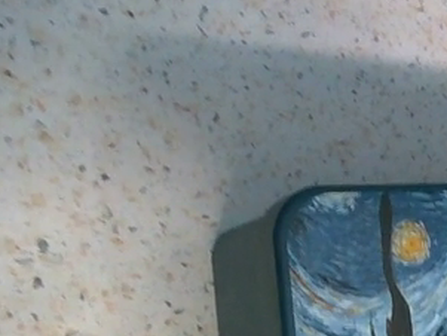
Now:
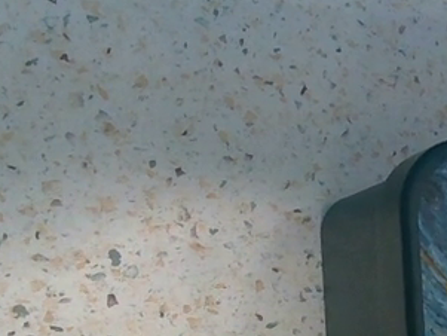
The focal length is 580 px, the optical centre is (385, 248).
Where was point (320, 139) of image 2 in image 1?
[227, 158]
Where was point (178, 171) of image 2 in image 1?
[104, 176]
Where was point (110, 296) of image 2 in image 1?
[36, 279]
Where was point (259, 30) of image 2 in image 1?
[180, 66]
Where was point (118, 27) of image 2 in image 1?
[57, 52]
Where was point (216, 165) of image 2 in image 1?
[137, 174]
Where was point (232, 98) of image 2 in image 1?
[154, 120]
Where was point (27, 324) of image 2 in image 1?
out of view
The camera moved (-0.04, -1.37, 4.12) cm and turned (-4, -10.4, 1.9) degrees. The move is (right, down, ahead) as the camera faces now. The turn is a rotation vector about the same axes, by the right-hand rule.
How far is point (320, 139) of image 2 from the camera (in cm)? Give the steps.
Match in image 1: (227, 158)
Lens distortion: small
Corrected for the turn = (227, 158) rotated by (4, 10.4, -1.9) degrees = (331, 123)
Disparity in y = 123 - 139 = -16 px
Pixels from centre = 123 - 248 = -125 px
Depth = (focal length * move down - pixels from centre * move ahead) / disparity = (580 * (-1.37) - (-125) * 4.12) / (-16) = (-794.6 - (-515)) / (-16) = -279.6 / (-16) = 17.5 cm
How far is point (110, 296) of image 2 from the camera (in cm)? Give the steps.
Match in image 1: (36, 279)
Lens distortion: too large to triangulate
Estimated depth ≈ 15.8 cm
